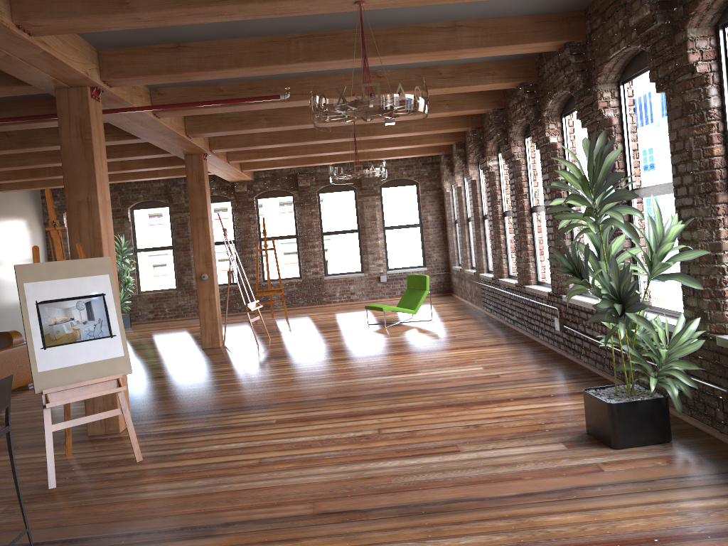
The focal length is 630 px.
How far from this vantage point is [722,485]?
346 cm

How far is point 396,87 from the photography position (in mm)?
3914

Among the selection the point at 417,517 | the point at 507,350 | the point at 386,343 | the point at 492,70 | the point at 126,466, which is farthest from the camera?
the point at 386,343

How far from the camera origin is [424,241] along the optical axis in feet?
49.1

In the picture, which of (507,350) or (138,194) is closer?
(507,350)

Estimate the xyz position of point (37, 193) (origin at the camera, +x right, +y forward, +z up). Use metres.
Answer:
(-7.50, 14.46, 1.17)

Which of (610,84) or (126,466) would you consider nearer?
(126,466)

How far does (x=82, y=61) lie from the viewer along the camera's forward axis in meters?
5.19

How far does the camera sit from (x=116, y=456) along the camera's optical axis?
195 inches

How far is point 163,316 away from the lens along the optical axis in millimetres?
14752

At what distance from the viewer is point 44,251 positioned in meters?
14.5

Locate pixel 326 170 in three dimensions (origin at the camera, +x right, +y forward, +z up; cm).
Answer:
(-88, 1479, 171)

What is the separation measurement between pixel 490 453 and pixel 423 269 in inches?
421

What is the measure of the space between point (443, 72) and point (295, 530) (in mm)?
5234

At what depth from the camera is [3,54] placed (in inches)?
179

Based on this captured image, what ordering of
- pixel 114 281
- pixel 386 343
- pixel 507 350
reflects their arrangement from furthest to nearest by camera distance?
pixel 386 343, pixel 507 350, pixel 114 281

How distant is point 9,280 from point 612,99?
12.2m

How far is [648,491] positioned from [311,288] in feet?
38.4

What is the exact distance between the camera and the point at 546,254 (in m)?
8.04

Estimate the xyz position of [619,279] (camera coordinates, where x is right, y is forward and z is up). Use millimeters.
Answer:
(1644, 4052, -231)

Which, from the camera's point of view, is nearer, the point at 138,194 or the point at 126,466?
the point at 126,466

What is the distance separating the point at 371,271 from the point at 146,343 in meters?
5.55

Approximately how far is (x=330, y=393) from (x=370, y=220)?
8783mm
